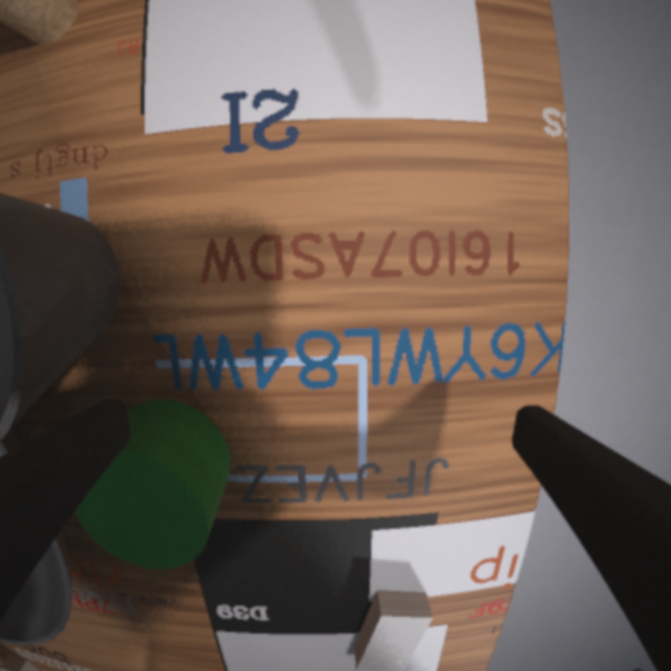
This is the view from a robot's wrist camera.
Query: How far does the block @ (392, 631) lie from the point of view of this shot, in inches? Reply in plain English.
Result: The camera sees the block @ (392, 631) at a depth of 7.2 inches.
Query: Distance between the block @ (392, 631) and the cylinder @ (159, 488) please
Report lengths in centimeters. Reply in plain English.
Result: In the real scene, the block @ (392, 631) and the cylinder @ (159, 488) are separated by 13.8 centimeters, point to point.
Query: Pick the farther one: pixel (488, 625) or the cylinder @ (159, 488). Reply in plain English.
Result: Seen from the camera, of pixel (488, 625) and the cylinder @ (159, 488) the further one is pixel (488, 625).
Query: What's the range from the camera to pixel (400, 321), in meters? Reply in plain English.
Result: Relative to the camera, pixel (400, 321) sits at a depth of 0.164 meters.
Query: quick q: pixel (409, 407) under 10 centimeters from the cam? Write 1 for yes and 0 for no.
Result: 0
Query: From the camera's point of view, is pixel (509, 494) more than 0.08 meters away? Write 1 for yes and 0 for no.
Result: 1
